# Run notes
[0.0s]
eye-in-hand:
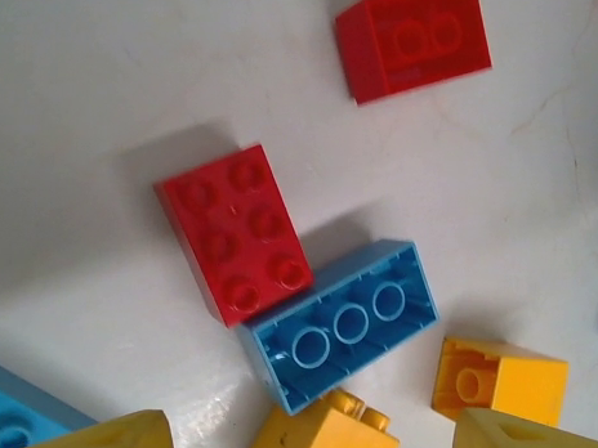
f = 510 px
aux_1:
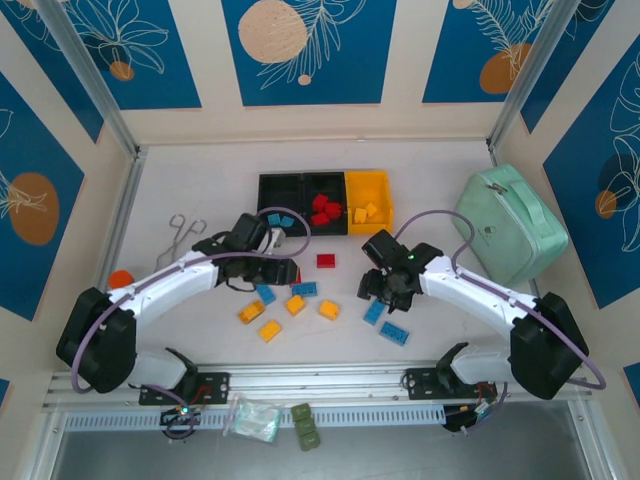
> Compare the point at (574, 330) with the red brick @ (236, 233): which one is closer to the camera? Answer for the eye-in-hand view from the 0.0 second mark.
The red brick @ (236, 233).
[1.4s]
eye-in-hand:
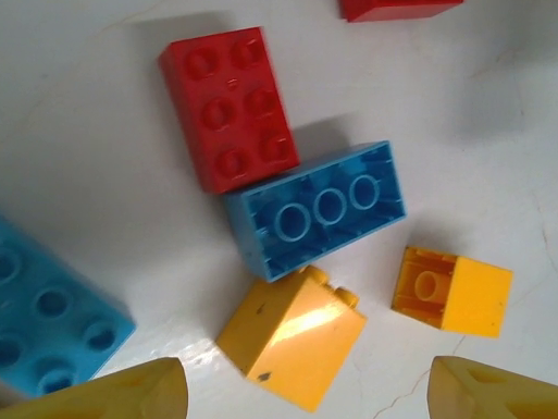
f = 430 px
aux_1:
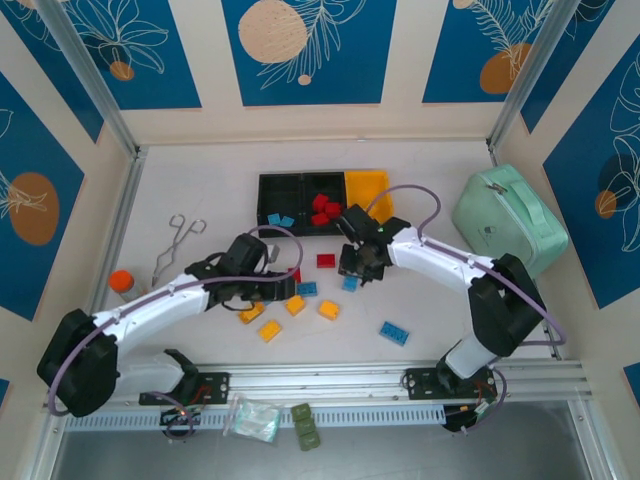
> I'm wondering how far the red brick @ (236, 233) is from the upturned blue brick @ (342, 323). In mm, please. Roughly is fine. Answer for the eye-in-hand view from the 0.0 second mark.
About 48 mm.
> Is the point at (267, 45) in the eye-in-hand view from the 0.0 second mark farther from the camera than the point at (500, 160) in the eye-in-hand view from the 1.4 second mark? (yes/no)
No.
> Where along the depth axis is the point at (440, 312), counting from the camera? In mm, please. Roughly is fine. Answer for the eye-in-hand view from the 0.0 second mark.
About 208 mm.
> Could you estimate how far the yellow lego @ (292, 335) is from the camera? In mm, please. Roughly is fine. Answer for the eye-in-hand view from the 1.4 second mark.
About 139 mm.
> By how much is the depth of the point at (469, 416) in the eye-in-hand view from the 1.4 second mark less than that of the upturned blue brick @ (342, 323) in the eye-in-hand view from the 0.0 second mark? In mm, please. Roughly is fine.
99 mm.
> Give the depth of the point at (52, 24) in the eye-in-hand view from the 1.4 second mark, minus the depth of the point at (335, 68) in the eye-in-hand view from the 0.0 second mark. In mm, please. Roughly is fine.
-51 mm.
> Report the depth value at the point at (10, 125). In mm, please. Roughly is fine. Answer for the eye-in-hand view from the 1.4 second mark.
About 129 mm.
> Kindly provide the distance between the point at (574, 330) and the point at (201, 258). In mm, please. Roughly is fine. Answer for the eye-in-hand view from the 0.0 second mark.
About 194 mm.
